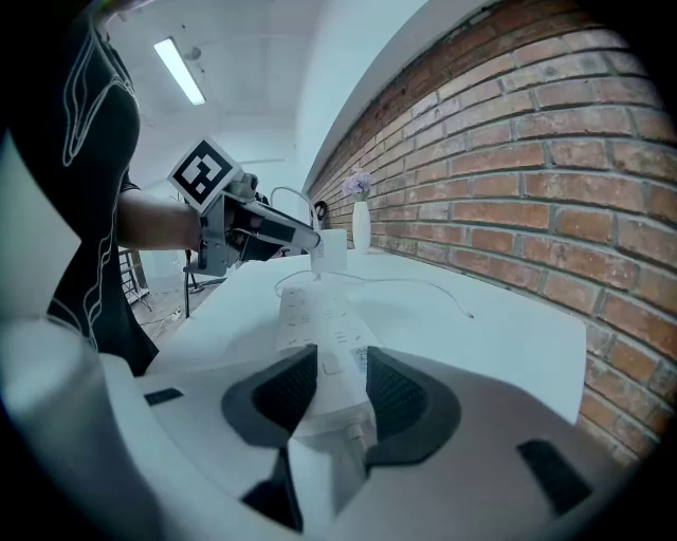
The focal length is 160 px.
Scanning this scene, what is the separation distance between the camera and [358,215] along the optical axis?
2.082ft

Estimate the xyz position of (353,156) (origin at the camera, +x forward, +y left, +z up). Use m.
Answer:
(0.838, -0.088, 0.673)

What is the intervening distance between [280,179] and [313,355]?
10.331ft

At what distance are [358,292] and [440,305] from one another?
14.9cm

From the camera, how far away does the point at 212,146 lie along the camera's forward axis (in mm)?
114

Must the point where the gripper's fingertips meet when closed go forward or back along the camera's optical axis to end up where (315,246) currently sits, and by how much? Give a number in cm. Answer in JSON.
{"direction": "forward", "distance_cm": 11.7}

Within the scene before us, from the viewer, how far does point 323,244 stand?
0.755 ft

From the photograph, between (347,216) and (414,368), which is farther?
(347,216)

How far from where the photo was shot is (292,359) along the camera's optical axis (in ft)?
0.28

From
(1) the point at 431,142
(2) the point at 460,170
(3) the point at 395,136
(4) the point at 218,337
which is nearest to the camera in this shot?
(4) the point at 218,337

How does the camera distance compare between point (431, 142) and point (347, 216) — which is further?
point (347, 216)

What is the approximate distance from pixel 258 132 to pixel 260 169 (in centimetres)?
73.2

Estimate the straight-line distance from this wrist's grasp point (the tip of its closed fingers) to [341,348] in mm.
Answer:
27

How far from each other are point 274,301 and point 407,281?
0.28m

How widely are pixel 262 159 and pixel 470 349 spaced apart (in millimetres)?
3375

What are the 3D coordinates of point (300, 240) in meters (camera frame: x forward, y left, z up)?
(0.204, 0.050, 0.038)

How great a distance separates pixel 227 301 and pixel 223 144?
342.7cm

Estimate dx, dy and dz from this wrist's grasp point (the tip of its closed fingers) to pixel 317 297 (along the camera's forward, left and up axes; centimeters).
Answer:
(9.4, 2.0, 1.7)

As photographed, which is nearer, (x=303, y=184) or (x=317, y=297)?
(x=317, y=297)

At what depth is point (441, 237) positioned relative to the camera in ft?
1.33

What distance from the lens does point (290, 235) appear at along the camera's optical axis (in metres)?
0.19

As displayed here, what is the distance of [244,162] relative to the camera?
7.452 ft

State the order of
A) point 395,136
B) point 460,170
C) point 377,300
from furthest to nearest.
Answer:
point 395,136 → point 460,170 → point 377,300

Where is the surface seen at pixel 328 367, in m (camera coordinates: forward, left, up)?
(0.115, 0.008, -0.078)

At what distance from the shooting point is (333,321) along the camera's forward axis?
153 mm

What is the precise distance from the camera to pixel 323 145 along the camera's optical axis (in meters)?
0.94

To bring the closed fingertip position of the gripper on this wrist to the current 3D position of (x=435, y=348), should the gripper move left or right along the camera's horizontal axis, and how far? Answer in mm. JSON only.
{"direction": "right", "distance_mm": 112}
